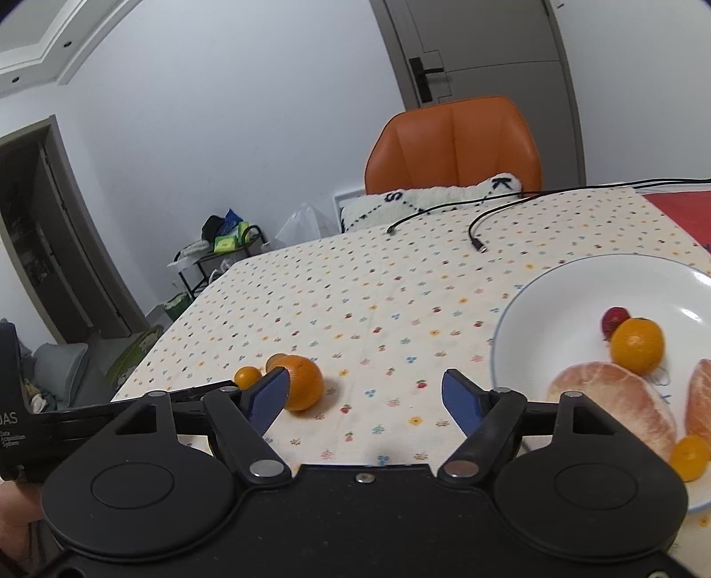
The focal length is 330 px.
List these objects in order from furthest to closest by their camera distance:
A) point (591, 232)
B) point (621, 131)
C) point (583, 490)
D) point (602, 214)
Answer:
point (621, 131)
point (602, 214)
point (591, 232)
point (583, 490)

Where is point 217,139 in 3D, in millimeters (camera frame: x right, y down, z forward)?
(-857, -899, 1642)

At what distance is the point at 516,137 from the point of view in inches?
25.01

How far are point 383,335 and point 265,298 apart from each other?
0.198 meters

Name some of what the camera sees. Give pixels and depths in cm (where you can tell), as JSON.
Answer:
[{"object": "small kumquat", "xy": [688, 455]}, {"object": "mandarin", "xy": [637, 344], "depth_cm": 14.1}, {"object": "red fruit", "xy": [615, 318], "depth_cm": 17.4}]

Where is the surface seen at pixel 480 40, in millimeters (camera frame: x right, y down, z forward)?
(538, -1193, 1149)

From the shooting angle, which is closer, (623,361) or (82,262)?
(623,361)

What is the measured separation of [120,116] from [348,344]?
98.09 inches

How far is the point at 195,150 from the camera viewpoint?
169.1cm

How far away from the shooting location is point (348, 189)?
1709 mm

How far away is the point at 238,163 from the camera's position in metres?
1.711

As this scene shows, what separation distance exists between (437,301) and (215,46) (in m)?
1.942

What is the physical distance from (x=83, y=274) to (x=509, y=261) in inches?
123.84

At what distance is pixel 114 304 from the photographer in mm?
2244

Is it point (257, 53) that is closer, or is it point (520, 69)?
point (520, 69)

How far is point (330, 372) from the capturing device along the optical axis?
262 millimetres

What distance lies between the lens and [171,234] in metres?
2.047

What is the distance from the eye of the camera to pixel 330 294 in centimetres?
37.2
